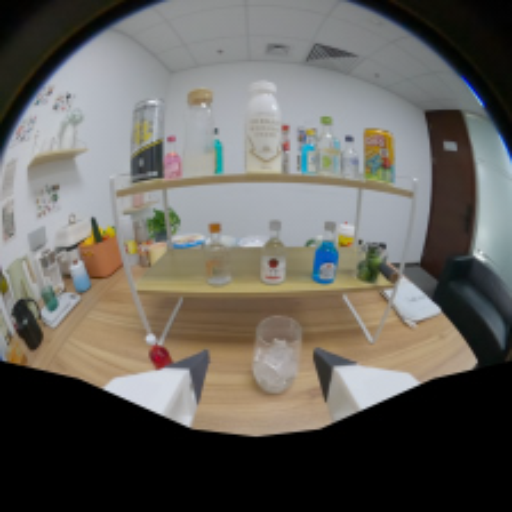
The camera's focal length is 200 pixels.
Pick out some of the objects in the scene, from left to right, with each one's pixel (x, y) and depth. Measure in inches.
- orange planter box: [101, 259]; 23.8 in
- black beverage can: [147, 142]; 8.7 in
- small pink bottle: [172, 161]; 13.2 in
- two-tier wooden shelf rack: [179, 273]; 14.0 in
- glass jar with lid: [200, 124]; 8.7 in
- clear glass liquor bottle: [216, 254]; 11.5 in
- white bottle: [264, 115]; 8.4 in
- clear glass liquor bottle: [273, 254]; 11.6 in
- clear glass with ice: [277, 337]; 11.7 in
- blue liquor bottle: [325, 268]; 11.8 in
- clear glass liquor bottle: [328, 152]; 9.2 in
- white bottle: [350, 158]; 12.7 in
- yellow beverage can: [378, 145]; 8.7 in

